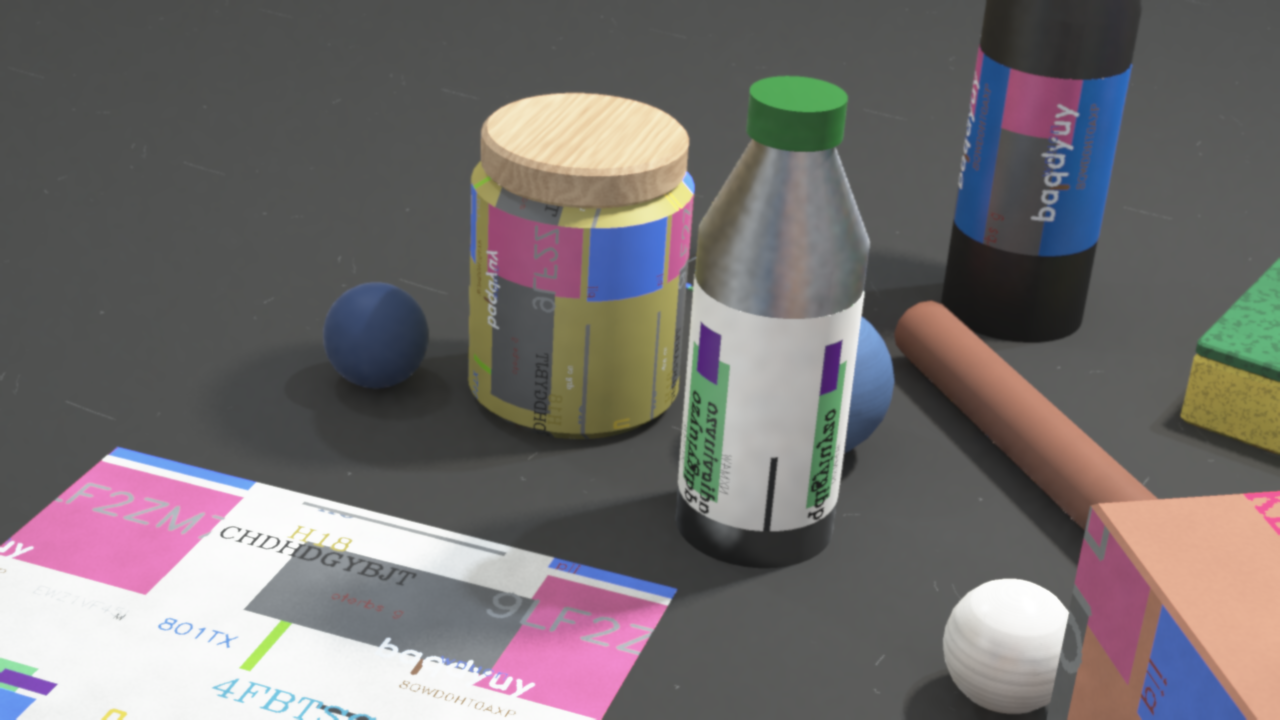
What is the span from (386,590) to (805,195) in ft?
0.60

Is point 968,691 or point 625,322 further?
point 625,322

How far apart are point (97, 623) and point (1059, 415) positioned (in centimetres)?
33.9

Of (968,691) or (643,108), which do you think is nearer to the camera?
(968,691)

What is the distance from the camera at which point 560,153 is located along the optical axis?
25.89 inches

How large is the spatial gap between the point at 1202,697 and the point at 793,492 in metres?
0.36

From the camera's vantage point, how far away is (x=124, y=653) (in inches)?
22.68

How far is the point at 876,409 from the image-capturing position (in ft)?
2.21

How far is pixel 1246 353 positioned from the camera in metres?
0.71

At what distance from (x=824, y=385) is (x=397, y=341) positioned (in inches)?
6.97

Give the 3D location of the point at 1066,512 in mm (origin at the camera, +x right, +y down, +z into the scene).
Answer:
(149, 53, 668)

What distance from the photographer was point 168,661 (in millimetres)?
574

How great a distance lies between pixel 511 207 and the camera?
66.0cm

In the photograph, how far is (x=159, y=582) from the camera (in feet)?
2.00

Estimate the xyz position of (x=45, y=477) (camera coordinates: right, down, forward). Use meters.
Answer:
(-0.205, 0.041, 0.658)

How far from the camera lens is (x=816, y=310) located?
0.59 m

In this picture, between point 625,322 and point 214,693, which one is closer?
point 214,693
